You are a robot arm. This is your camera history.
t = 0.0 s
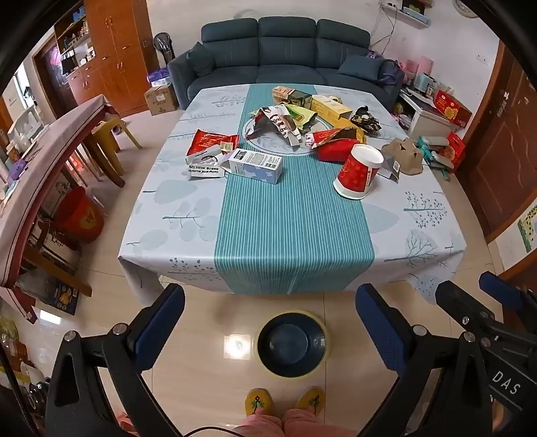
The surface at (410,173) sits 0.355 meters from the camera.
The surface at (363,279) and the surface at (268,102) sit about 0.510 meters from each other.
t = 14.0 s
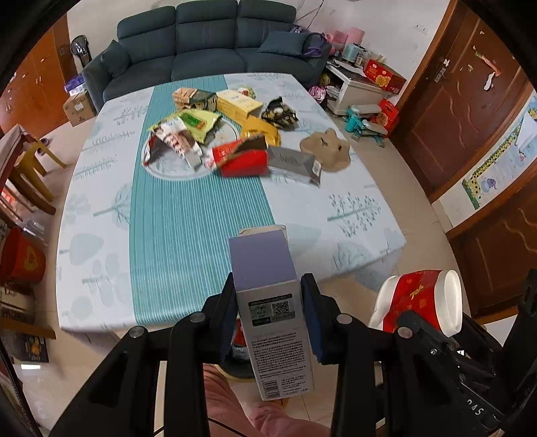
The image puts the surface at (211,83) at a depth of 0.488 meters.
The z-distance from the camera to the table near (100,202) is 0.279 meters.
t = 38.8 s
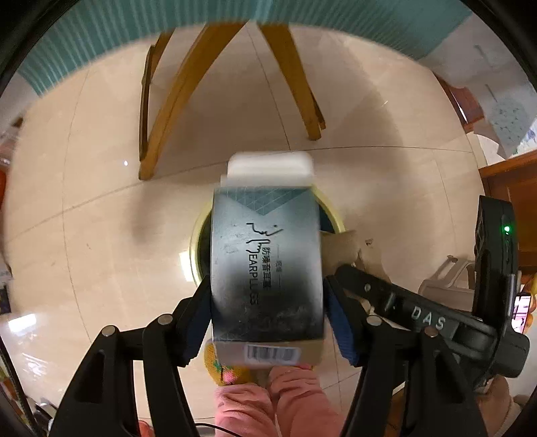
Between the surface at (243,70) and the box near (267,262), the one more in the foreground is the box near (267,262).
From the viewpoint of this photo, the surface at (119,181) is 0.466 meters away.
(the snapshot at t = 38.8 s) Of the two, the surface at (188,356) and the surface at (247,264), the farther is the surface at (247,264).
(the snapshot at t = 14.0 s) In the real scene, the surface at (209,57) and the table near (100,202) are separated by 1.600 meters, point to point.
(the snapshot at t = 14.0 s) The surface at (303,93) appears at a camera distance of 0.517 meters.
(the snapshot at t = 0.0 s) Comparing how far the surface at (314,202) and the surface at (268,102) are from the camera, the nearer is the surface at (314,202).
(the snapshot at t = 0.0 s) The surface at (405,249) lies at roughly 0.270 meters from the camera.
